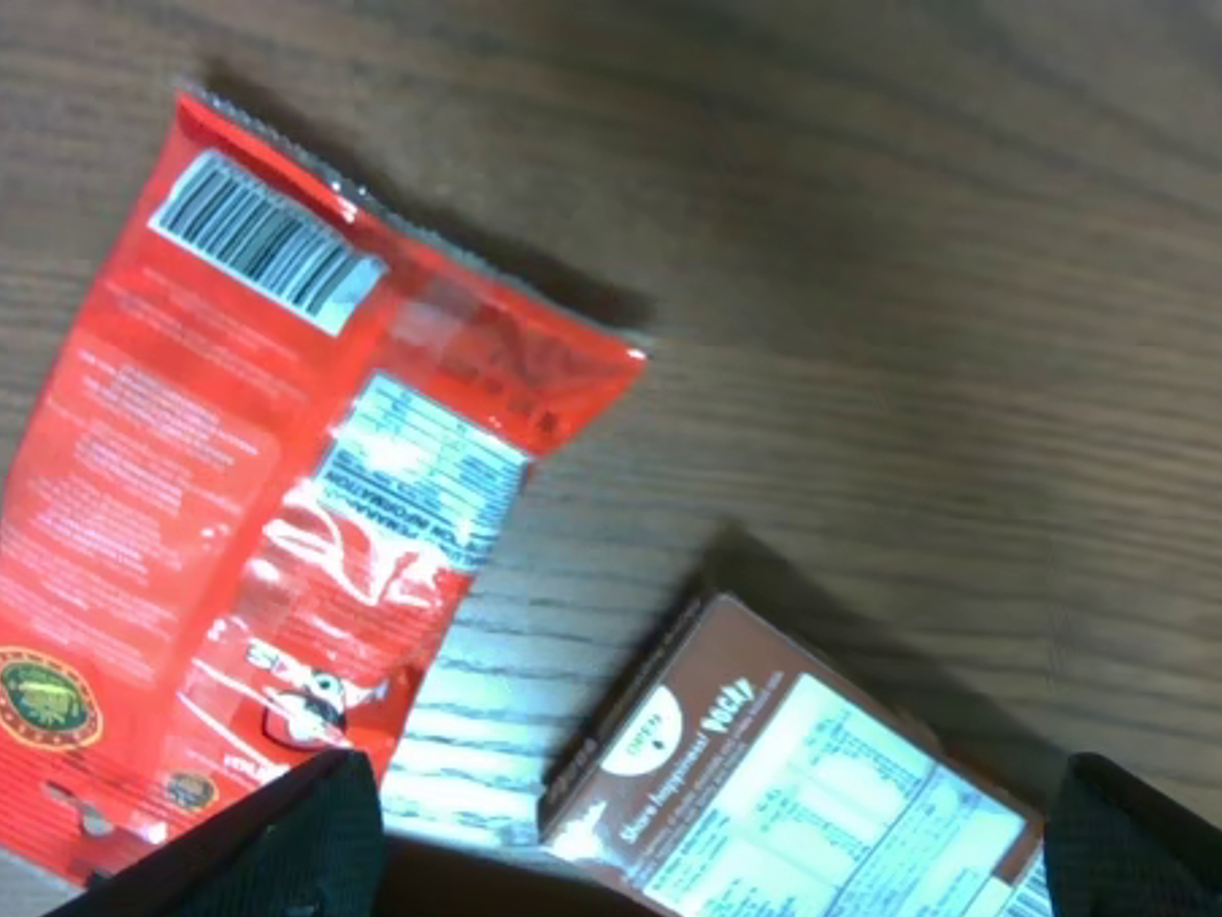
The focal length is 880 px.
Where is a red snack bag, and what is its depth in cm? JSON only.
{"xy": [312, 396], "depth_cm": 18.1}
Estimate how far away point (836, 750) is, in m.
0.220
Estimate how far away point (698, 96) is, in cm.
21.5
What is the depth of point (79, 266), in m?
0.197
